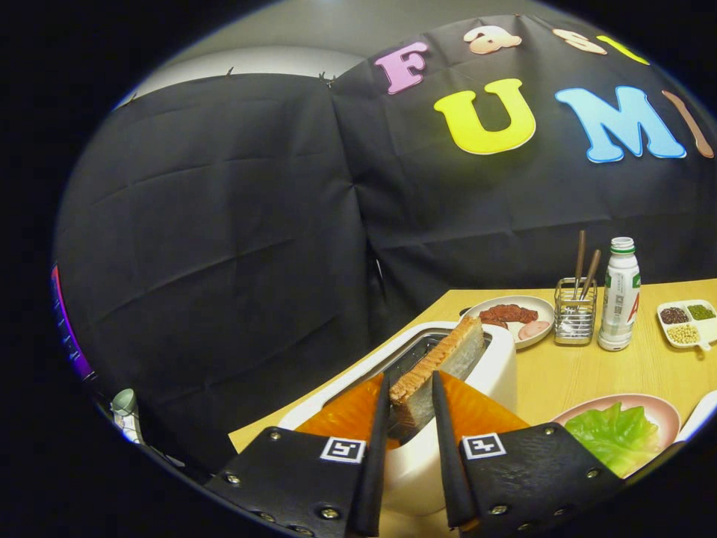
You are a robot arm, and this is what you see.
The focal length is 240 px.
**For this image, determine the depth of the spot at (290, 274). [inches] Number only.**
31.0

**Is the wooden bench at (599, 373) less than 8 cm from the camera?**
nope

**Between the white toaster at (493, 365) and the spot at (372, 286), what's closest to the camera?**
white toaster at (493, 365)

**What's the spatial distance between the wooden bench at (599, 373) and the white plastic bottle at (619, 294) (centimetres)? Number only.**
14.0

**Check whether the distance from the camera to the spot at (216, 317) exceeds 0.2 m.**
yep

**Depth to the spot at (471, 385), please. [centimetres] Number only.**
13.0

